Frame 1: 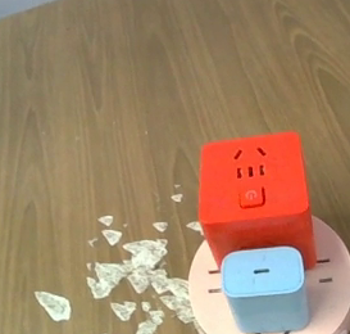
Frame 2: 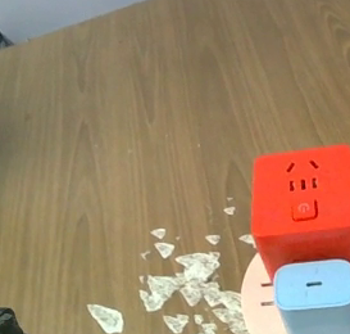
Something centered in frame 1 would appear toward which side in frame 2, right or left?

right

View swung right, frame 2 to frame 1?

yes

